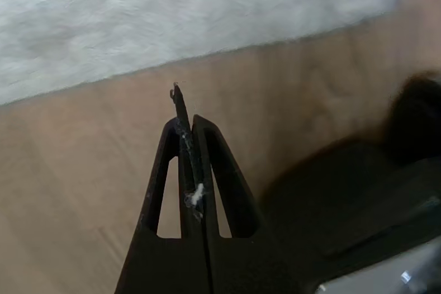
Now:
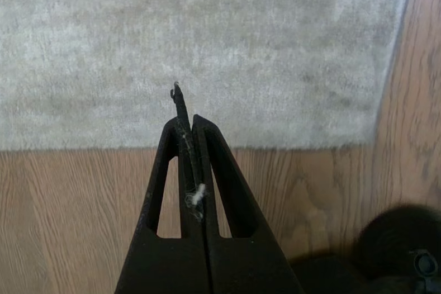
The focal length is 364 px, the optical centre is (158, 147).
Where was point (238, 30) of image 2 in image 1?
out of view
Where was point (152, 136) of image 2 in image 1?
[144, 56]
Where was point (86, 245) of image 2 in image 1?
[105, 179]
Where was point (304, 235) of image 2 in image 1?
[325, 124]
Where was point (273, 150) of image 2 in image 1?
[279, 44]
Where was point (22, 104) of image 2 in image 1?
out of view
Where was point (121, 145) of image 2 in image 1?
[112, 73]
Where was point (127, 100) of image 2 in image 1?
[106, 23]
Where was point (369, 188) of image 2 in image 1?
[392, 62]
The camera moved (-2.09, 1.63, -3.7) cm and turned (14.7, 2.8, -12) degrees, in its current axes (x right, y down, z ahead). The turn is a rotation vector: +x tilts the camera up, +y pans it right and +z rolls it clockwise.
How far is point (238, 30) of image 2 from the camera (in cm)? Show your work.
In image 1: out of view, so can't triangulate
Depth ≈ 43.4 cm
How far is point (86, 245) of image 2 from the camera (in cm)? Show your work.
In image 1: (105, 179)
Lens distortion: small
Corrected for the turn = (105, 179) rotated by (-14.7, -2.8, 12) degrees = (67, 263)
Parallax in x = 67 − 86 = -19 px
Pixels from centre = 67 − 158 = -91 px
Depth = (focal length × move right − pixels from centre × move ahead) / parallax = (364 × (-2.09) − (-91) × (-3.7)) / (-19) = (-760.76 − 336.7) / (-19) = -1097.46 / (-19) = 57.8 cm
